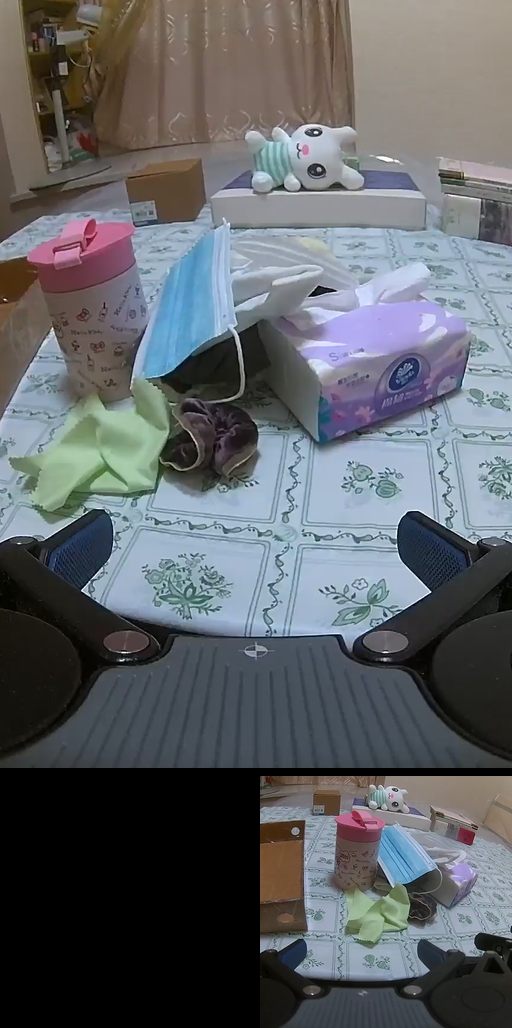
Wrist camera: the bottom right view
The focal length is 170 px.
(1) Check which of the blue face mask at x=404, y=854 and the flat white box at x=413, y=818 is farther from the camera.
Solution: flat white box
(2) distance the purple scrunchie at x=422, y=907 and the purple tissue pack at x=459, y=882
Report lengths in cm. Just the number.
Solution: 10.1
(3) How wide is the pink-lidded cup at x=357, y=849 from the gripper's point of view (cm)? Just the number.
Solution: 8.0
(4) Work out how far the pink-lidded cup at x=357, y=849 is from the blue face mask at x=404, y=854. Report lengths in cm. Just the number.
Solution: 9.9
